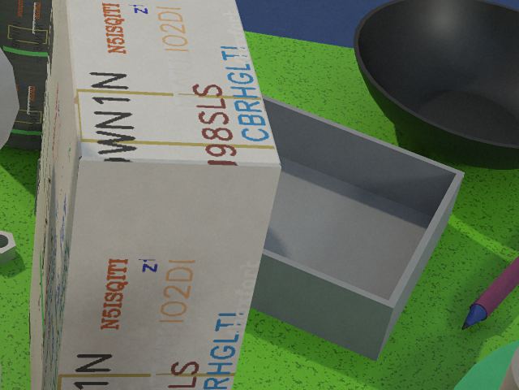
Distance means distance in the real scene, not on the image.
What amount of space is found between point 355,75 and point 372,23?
0.042 m

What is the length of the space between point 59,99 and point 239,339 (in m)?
0.105

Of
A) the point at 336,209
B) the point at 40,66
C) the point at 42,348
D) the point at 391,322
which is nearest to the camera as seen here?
the point at 42,348

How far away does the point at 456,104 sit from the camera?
0.801m

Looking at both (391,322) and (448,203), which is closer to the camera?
(391,322)

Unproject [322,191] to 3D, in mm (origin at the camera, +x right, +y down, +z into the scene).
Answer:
(36, -2, 709)

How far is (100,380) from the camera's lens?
41.5 centimetres

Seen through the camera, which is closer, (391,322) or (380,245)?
(391,322)

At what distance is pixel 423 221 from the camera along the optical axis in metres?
0.703

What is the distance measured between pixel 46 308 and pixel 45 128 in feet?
0.256

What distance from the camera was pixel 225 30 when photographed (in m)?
0.422

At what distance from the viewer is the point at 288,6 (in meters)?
2.604

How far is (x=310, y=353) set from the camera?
2.007 feet

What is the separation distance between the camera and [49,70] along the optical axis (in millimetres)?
499

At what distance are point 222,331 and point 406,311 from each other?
0.254m

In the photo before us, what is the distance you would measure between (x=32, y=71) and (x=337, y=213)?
18.3 centimetres

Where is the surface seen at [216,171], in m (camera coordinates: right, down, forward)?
(-0.013, -0.007, 0.366)

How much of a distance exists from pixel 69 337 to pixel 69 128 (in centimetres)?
6.7

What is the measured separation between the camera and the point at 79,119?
1.210 ft

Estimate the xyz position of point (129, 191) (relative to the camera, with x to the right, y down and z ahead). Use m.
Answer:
(-0.038, -0.001, 0.365)

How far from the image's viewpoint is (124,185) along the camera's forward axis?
1.194 feet

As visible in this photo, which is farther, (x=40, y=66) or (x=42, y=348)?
(x=40, y=66)

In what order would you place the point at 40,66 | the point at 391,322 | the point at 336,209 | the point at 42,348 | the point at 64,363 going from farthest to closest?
the point at 336,209 > the point at 40,66 > the point at 391,322 > the point at 42,348 > the point at 64,363
